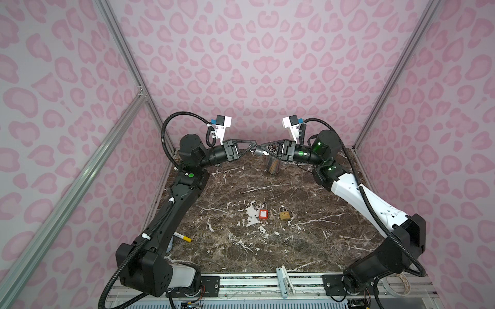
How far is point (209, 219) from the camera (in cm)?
92.9
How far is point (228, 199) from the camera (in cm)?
99.8
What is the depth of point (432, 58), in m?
0.738
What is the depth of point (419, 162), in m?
0.813
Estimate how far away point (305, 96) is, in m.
1.004
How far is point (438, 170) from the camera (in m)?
0.734
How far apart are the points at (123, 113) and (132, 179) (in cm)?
29.6
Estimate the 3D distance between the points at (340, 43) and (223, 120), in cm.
64.4
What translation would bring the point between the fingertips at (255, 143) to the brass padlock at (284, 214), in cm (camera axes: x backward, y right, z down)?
-30.7, 14.3, 31.2
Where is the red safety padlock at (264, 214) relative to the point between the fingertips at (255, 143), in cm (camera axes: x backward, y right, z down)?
-30.3, 4.3, 30.9
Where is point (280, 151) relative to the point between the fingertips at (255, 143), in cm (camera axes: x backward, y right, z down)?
2.7, 7.8, 2.8
